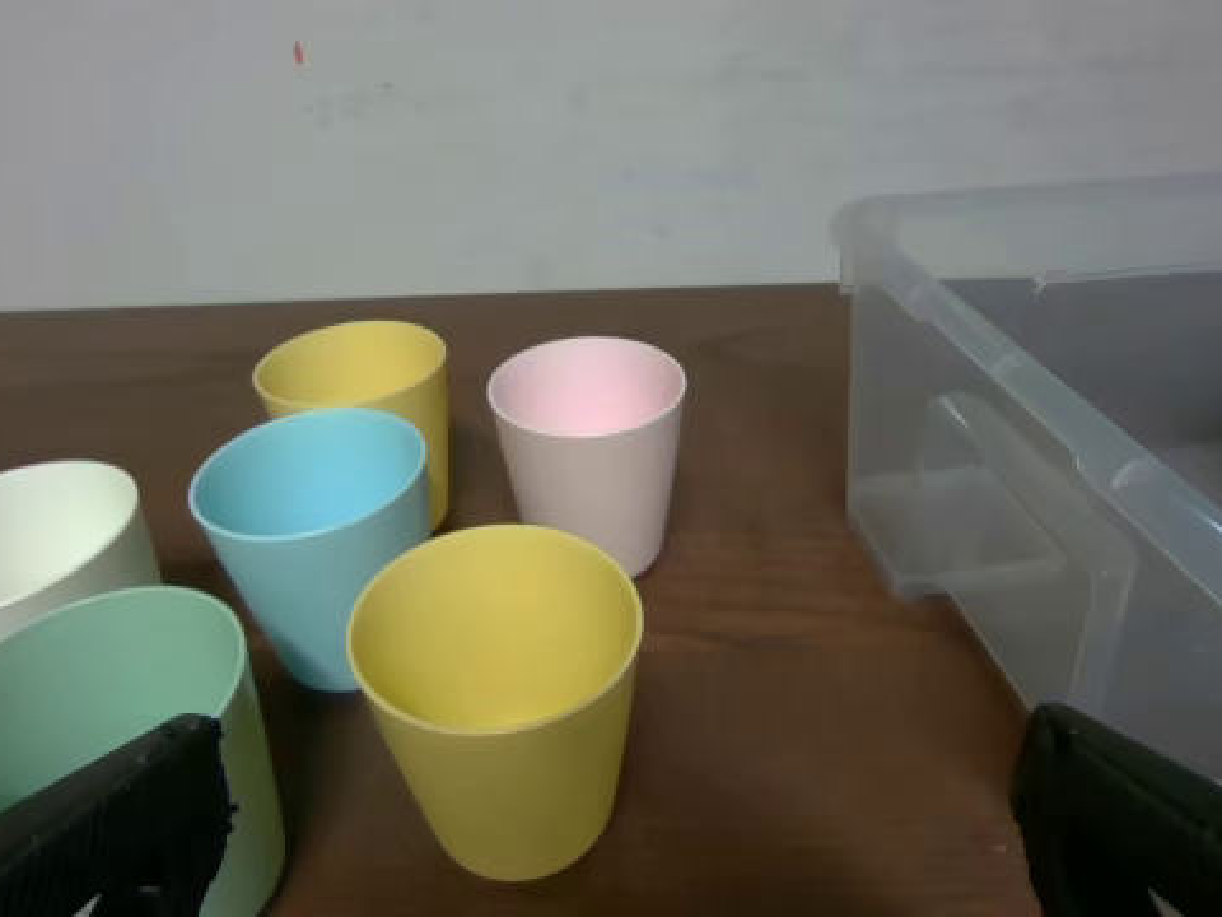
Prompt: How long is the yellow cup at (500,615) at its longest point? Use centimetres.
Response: 9.7

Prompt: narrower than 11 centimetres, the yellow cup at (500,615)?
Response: Yes

